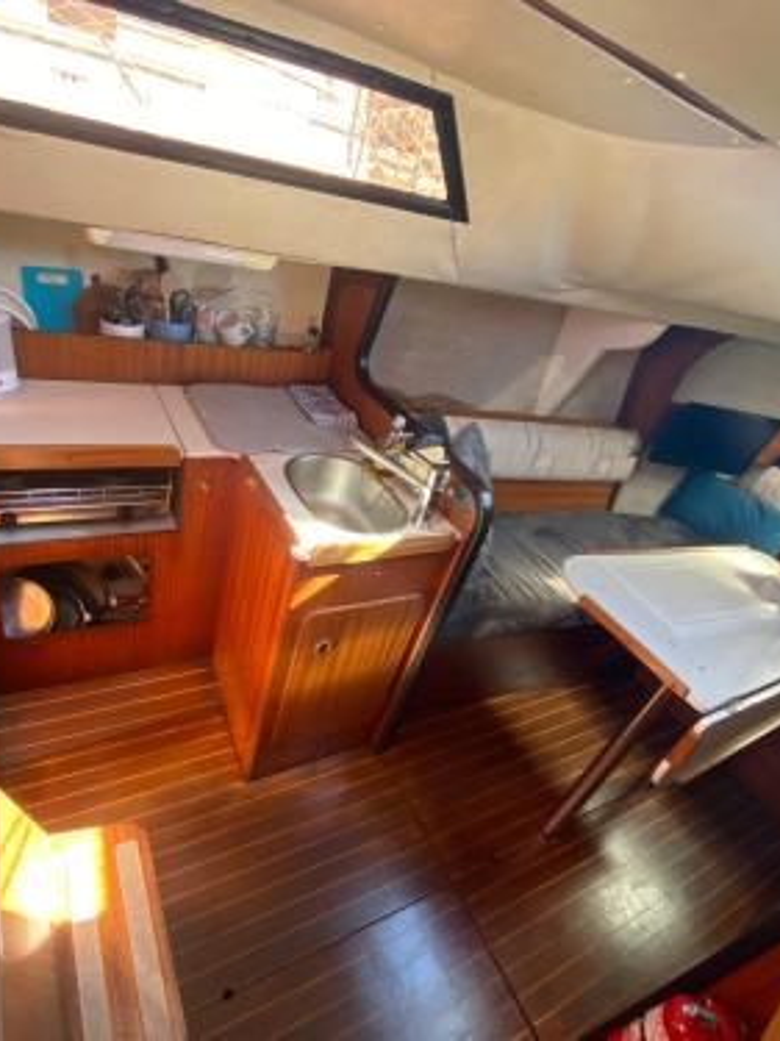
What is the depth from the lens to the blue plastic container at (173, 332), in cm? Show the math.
Opposite edges: (147, 330), (194, 334)
Real span across the view ≈ 16.0 cm
Apparent span = √((194 - 147)² + (334 - 330)²) = 47 px
Focal length ≈ 550 px
Distance from the camera = focal length × real span / apparent span = 550 × 16.0 / 47 = 187.2 cm
